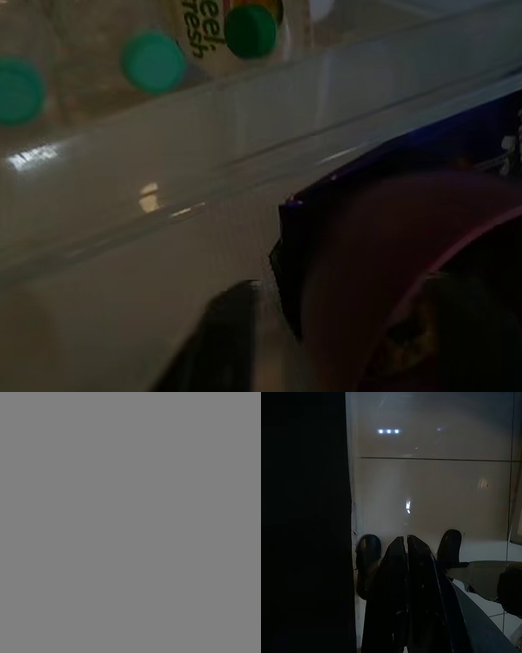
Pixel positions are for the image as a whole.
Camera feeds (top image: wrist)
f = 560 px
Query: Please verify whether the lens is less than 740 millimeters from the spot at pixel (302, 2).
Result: Yes
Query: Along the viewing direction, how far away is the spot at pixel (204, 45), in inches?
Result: About 14 inches
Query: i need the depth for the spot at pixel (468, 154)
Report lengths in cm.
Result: About 24 centimeters
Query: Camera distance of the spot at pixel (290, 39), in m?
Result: About 0.31 meters
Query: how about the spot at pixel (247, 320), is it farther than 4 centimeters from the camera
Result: Yes
